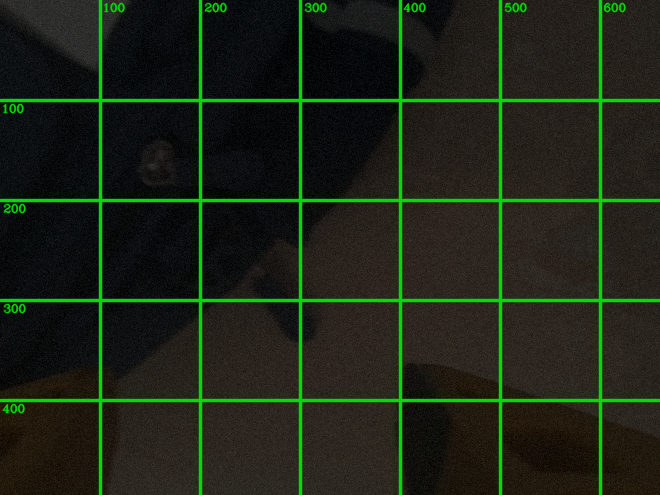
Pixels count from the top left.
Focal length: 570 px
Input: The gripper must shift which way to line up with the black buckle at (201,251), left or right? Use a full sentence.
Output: Horizontally, the black buckle at (201,251) is offset from the gripper to the left.
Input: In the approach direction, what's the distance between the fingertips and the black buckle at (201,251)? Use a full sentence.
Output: The fingertips would draw level with the black buckle at (201,251) after a forward move of 3.4 inches.
